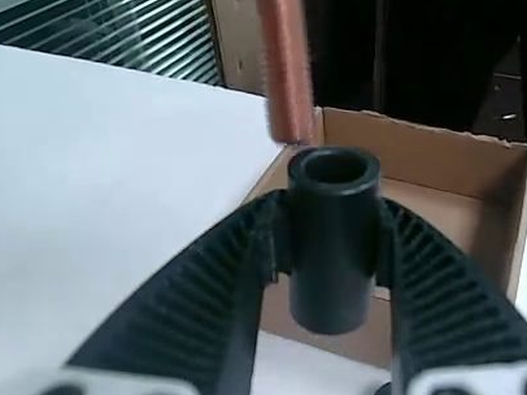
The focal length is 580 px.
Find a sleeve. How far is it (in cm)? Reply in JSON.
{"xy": [332, 203], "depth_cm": 12.4}
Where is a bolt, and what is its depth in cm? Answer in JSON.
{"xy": [281, 35], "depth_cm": 11.6}
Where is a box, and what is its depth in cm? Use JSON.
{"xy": [502, 190], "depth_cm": 40.2}
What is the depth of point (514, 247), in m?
0.310
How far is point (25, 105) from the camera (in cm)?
53.0
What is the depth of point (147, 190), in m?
0.425
